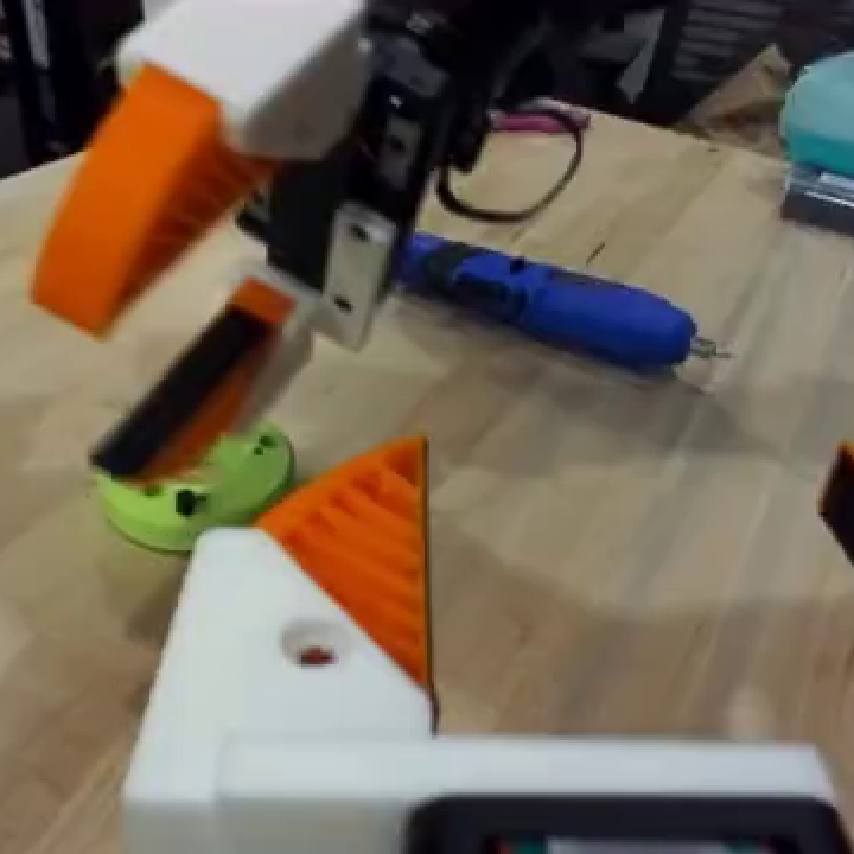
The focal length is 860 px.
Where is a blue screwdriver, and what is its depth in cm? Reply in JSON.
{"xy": [580, 311], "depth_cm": 52.2}
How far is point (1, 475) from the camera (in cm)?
40.8
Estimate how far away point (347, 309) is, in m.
0.325
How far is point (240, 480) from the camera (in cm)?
39.1
